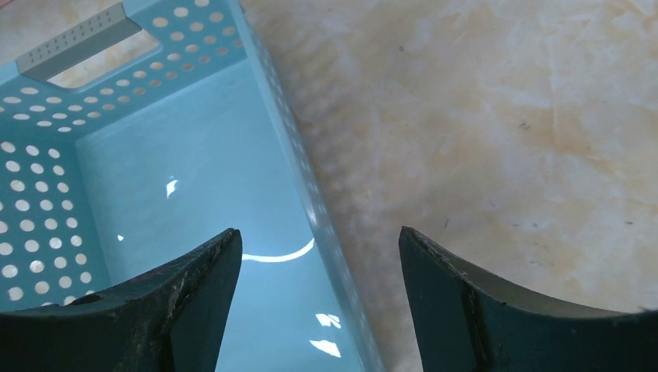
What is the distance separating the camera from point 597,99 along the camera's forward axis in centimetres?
21.7

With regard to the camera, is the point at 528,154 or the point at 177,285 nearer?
the point at 177,285

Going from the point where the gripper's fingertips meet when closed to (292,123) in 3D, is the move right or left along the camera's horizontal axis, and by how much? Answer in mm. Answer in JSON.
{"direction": "left", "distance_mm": 22}

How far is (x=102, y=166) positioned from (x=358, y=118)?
22.3 cm

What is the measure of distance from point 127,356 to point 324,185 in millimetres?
192

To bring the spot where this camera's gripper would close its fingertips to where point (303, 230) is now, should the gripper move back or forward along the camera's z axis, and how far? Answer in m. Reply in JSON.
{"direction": "forward", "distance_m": 0.100}

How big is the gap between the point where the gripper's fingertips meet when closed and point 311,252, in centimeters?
10.2

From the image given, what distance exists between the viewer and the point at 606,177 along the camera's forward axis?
0.700 ft

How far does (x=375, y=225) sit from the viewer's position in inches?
9.44

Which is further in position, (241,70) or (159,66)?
(241,70)

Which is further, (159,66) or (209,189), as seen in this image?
(209,189)

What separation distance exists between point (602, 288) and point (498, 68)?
15.8 cm

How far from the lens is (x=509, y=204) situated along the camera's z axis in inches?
8.80

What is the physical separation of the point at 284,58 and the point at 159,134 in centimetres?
12.1

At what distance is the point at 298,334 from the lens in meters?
0.25

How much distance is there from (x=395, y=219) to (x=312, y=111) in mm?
101

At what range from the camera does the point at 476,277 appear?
0.294ft

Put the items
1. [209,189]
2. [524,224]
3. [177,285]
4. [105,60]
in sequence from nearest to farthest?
[177,285]
[524,224]
[209,189]
[105,60]

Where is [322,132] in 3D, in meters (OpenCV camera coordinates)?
(-0.005, -0.042, 0.251)

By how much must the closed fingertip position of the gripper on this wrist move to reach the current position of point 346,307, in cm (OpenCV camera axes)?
(1.3, 4.0, 2.1)

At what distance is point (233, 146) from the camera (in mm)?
264

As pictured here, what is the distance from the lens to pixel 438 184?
0.23 meters

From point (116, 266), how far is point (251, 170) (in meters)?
0.14

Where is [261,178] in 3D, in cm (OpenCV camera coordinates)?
(-5.2, -0.7, 25.8)

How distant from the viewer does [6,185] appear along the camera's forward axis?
0.748 feet

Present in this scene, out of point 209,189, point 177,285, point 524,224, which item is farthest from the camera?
point 209,189

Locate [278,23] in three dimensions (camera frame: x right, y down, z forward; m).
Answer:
(-0.040, -0.129, 0.262)
